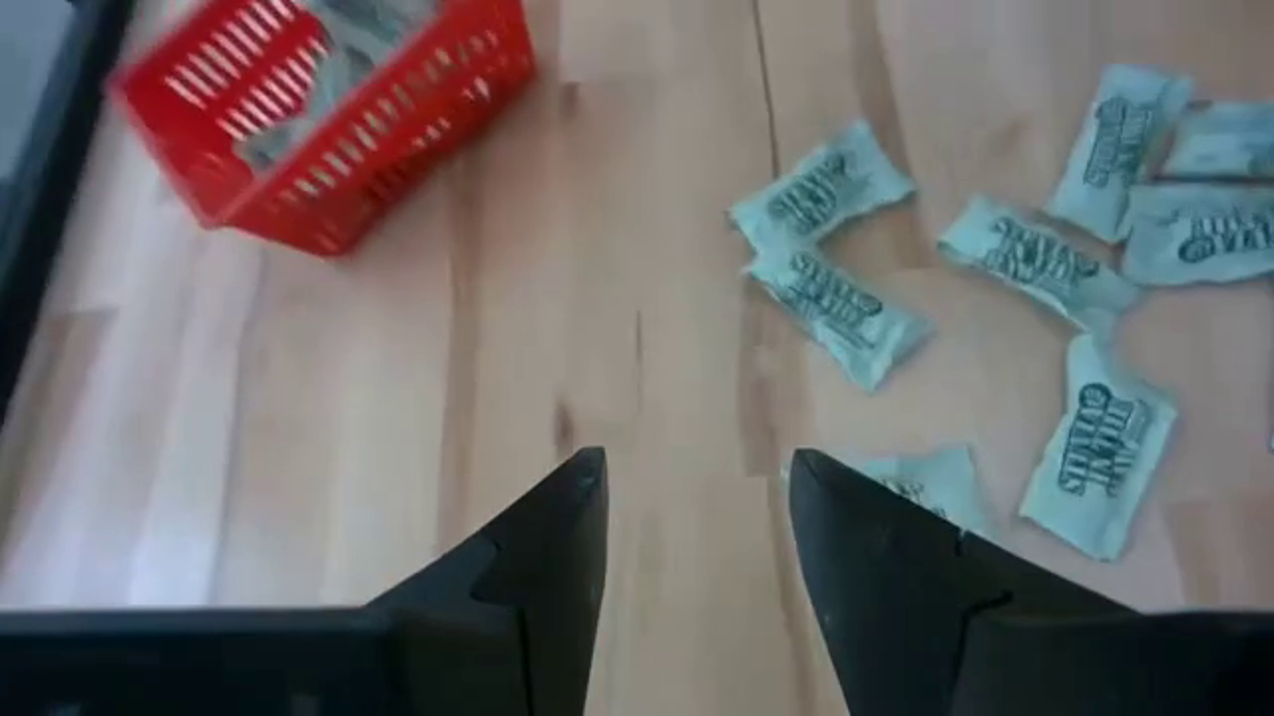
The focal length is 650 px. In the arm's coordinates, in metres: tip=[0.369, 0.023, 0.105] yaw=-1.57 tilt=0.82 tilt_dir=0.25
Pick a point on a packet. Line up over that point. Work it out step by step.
Packet: pixel (1089, 480)
Spot straight below the gripper: (758, 558)
Offset right in the picture ≈ 0.091 m
Offset up in the picture ≈ 0.016 m
Picture right, in the arm's axes = (cos(yaw), sin(yaw)) = (cos(-1.57), sin(-1.57)) = (0.001, -1.000)
Picture up, in the arm's axes = (-sin(yaw), cos(yaw)) = (1.000, 0.001)
Move = offset right × picture right + offset up × picture up = 0.091 × (0.001, -1.000) + 0.016 × (1.000, 0.001) = (0.016, -0.091) m
New position = tip + move = (0.369, 0.023) + (0.016, -0.091) = (0.385, -0.068) m
Distance to move = √(0.016² + (-0.091)²) = 0.092 m
Lined up to begin with (within 0.02 m)? 0.092 ≥ 0.02, so no
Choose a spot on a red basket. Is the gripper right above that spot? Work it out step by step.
Red basket: pixel (219, 82)
Spot straight below the gripper: (758, 558)
Offset right in the picture ≈ -0.217 m
Offset up in the picture ≈ 0.204 m
Picture right, in the arm's axes = (cos(yaw), sin(yaw)) = (cos(-1.57), sin(-1.57)) = (0.001, -1.000)
Picture up, in the arm's axes = (-sin(yaw), cos(yaw)) = (1.000, 0.001)
Move = offset right × picture right + offset up × picture up = -0.217 × (0.001, -1.000) + 0.204 × (1.000, 0.001) = (0.204, 0.217) m
New position = tip + move = (0.369, 0.023) + (0.204, 0.217) = (0.573, 0.240) m
Distance to move = √(0.204² + 0.217²) = 0.298 m
Lined up (within 0.02 m)? 0.298 ≥ 0.02, so no
